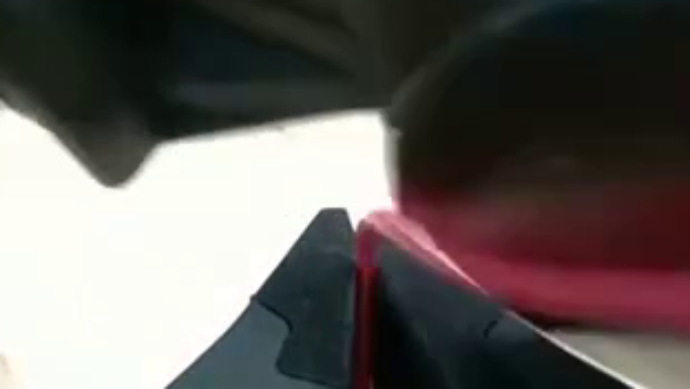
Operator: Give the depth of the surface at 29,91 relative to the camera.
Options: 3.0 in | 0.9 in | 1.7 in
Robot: 3.0 in
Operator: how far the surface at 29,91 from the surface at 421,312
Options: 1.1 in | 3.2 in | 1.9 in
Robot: 1.9 in
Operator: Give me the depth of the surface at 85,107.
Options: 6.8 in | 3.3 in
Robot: 3.3 in
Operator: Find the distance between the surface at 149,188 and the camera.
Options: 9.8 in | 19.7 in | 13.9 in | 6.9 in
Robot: 13.9 in
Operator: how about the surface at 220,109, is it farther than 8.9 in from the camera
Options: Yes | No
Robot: No
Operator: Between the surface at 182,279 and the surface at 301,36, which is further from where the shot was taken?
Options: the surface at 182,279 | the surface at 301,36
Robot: the surface at 182,279
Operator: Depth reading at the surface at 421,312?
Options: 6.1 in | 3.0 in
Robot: 3.0 in
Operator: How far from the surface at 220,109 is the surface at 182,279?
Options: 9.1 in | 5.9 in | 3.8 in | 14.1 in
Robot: 9.1 in
